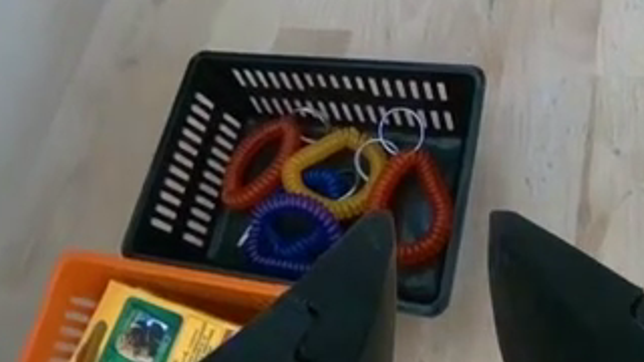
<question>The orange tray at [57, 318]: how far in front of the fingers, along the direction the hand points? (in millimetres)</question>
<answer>152 millimetres</answer>
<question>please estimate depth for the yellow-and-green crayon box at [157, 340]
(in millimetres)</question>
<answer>286 millimetres</answer>
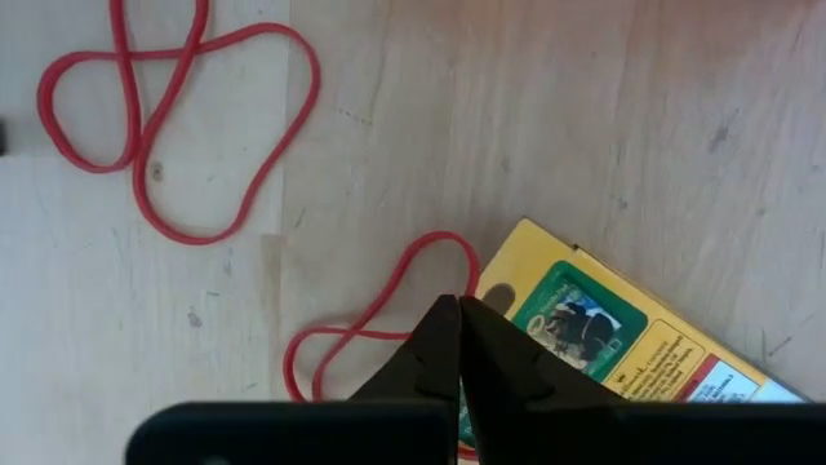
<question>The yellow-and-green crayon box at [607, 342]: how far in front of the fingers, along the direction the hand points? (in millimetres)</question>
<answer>10 millimetres</answer>
